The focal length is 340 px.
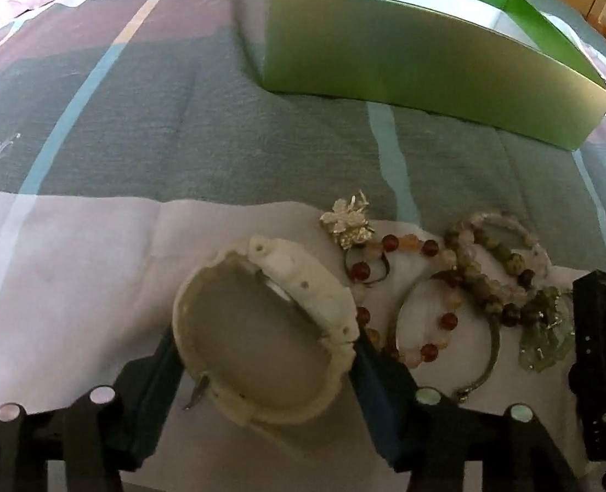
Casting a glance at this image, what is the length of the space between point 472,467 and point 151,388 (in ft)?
0.440

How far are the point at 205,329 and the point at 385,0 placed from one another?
170 mm

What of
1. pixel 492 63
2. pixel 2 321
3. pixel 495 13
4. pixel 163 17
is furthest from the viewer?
pixel 495 13

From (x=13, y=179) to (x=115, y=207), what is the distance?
81mm

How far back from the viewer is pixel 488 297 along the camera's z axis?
13.9 cm

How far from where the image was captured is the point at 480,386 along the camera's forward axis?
0.127m

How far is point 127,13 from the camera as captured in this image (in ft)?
0.764

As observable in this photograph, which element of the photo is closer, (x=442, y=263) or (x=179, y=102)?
(x=442, y=263)

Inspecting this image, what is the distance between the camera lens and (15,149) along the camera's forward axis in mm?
148

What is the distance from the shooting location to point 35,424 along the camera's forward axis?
0.190ft

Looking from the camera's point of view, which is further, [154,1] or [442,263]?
[154,1]

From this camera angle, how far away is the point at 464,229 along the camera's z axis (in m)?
0.158

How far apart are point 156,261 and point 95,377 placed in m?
0.056

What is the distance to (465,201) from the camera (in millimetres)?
171

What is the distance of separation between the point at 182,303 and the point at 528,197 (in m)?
0.210

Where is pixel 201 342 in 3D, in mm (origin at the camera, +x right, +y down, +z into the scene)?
(-35, 34, 109)

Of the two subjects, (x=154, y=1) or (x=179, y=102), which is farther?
(x=154, y=1)

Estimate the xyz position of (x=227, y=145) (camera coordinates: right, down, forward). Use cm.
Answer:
(-3.8, -5.2, 16.5)

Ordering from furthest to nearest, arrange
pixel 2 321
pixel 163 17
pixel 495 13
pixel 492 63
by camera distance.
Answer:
pixel 495 13, pixel 163 17, pixel 492 63, pixel 2 321

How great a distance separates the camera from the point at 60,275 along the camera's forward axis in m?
0.122

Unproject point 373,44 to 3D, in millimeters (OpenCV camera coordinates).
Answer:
(41, -108, 156)

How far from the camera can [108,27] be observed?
0.719 ft

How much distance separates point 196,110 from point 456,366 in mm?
188
